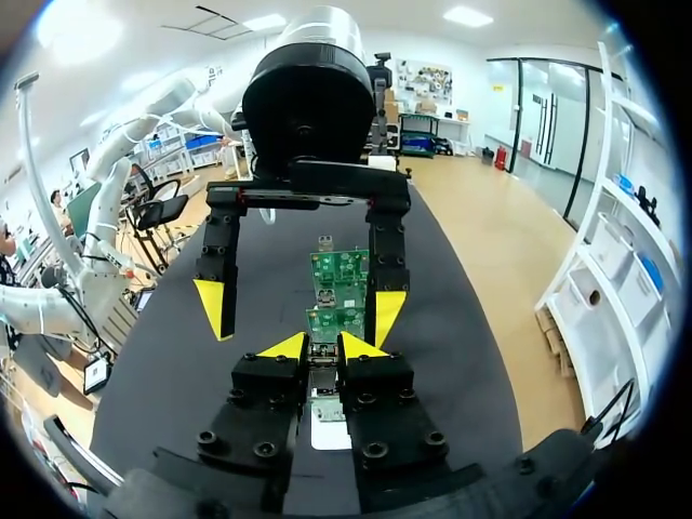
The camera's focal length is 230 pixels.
Compare the depth of the module seen at [321, 358] and the boards seen at [338, 267]; which is closer to the camera? The module.
Depth reading at the surface at [395, 198]? Answer in centimetres. 13.9 centimeters.
How far is the surface at [431, 247] from where the picture was taken? Answer in centimetres. 46.5 centimeters.
For this image, determine the depth of the surface at [281, 207]. Answer in centimetres. 16.0 centimeters.
the surface at [197, 142] further than 770 centimeters from cam No.
Depth reading at the surface at [371, 333]? Answer in centimetres. 12.7 centimeters.
Determine the distance from the surface at [281, 207] to the boards seen at [338, 267]. Answer in centimetres. 11.5 centimeters.
Depth reading at the surface at [453, 390]? Answer in centimetres. 23.1 centimeters.
